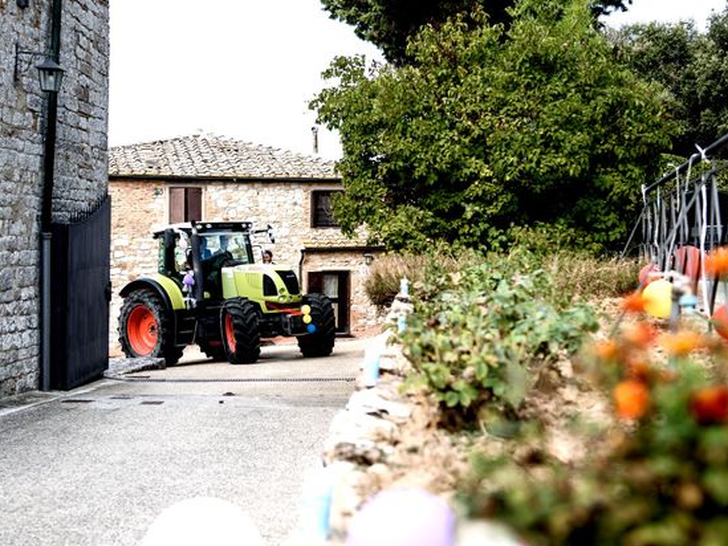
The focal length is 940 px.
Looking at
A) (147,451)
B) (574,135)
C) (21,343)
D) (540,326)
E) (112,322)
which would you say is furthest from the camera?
(112,322)

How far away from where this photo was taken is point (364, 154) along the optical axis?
50.4 feet

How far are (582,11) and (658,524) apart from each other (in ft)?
51.7

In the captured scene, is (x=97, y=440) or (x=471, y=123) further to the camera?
(x=471, y=123)

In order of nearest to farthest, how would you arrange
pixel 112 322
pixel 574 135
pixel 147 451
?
pixel 147 451 → pixel 574 135 → pixel 112 322

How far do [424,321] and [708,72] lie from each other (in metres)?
25.7

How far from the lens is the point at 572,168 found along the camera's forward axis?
13700 mm

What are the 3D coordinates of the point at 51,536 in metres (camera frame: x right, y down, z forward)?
(-1.61, 1.35, 4.83)

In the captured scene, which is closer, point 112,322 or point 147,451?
point 147,451

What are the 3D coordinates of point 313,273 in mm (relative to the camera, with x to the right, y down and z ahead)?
(-1451, 19, 27097)

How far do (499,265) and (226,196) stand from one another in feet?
63.3

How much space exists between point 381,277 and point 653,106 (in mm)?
5072

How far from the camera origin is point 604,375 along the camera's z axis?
1976mm

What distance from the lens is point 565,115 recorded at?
13.9 m

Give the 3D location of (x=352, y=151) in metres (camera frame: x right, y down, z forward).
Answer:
(-0.19, -1.98, 15.35)

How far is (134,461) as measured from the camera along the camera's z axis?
6.54 m

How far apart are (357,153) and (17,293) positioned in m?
6.79

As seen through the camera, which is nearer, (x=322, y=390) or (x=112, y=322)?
(x=322, y=390)

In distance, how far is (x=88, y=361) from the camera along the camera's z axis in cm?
1152

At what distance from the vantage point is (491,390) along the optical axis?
3.75 m

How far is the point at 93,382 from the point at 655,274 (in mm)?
7801

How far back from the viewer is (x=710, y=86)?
91.5 feet

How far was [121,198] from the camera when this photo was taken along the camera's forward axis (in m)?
25.9
